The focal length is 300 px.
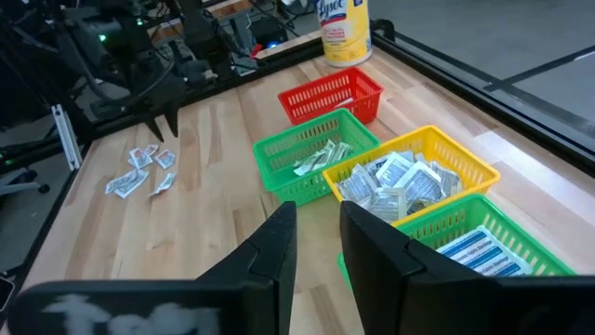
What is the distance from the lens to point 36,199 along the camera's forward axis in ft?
7.041

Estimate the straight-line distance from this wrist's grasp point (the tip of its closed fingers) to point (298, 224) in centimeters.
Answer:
26.9

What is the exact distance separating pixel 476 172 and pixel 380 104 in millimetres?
243

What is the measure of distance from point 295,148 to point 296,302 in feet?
0.723

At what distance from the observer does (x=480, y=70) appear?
1.919m

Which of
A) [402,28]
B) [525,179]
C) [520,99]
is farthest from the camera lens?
[402,28]

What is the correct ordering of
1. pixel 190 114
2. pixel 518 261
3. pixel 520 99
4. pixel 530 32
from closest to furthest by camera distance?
pixel 518 261
pixel 190 114
pixel 520 99
pixel 530 32

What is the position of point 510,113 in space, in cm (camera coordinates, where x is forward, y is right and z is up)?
(40.6, 29.1, 7.0)

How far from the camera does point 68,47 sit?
0.383 m

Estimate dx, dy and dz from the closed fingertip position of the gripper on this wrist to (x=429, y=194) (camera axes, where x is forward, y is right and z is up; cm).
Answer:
(19.6, 12.5, -1.0)

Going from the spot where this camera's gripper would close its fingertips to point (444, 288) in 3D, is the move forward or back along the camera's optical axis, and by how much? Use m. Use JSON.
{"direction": "back", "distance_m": 0.056}

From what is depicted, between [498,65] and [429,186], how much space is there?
2.080m

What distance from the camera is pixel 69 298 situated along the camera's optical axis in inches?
1.34

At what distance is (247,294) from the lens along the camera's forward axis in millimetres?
36

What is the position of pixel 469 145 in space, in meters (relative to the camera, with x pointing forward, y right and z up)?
(0.400, 0.230, 0.027)

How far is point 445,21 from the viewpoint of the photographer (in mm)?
2580

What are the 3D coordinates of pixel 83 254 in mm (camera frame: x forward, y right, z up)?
(436, -311, -130)

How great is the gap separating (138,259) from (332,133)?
32.3cm

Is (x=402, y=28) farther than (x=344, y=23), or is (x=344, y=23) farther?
(x=402, y=28)

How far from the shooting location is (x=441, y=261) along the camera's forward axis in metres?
0.067

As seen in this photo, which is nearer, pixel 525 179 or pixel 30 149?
pixel 525 179

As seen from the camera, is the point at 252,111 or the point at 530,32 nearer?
the point at 252,111

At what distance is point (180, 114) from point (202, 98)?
6.8 cm

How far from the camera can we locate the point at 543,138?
0.365m

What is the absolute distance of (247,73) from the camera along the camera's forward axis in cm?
72.0

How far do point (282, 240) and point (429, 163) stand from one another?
30.5 centimetres

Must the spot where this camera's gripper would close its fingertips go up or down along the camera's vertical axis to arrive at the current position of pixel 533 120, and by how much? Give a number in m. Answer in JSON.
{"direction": "up", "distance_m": 0.077}
